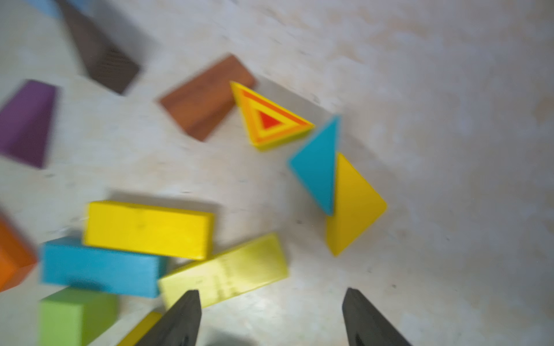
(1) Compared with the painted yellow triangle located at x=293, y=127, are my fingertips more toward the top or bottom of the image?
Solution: bottom
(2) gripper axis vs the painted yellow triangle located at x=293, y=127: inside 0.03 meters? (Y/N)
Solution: N
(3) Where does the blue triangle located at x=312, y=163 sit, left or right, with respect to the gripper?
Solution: right
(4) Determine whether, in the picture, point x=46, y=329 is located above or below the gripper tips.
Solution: below
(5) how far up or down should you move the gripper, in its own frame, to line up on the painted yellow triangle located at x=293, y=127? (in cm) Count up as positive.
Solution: 6.5
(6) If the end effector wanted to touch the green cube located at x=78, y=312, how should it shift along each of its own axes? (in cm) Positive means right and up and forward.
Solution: -12.8, -3.8, 1.4
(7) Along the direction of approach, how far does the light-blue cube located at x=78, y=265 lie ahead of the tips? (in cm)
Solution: 3.8
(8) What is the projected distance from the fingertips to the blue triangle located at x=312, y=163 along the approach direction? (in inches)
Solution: 1.7
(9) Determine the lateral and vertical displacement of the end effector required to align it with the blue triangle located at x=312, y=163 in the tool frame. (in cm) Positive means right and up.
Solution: 2.2, 4.7
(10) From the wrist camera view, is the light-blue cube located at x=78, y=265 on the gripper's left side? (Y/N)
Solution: Y
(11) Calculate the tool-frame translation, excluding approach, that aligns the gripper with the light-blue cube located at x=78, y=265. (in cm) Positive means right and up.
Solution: -14.4, -2.5
